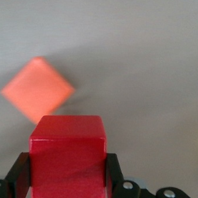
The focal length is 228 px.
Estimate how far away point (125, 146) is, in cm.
29.5
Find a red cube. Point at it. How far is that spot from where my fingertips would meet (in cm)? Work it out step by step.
Where the fingertips would meet: pixel (67, 165), depth ≈ 16.4 cm
Red cube: pixel (67, 161), depth ≈ 15.0 cm
Forward = object depth − fingertip depth = 15.0 − 16.4 = -1.4 cm
Right of the fingertips ≈ 0.1 cm
Down from the fingertips ≈ -0.8 cm
Distance = √(forward² + right² + down²) = √((-1.4)² + 0.1² + (-0.8)²) = 1.6 cm
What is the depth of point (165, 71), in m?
0.292
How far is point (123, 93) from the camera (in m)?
0.287
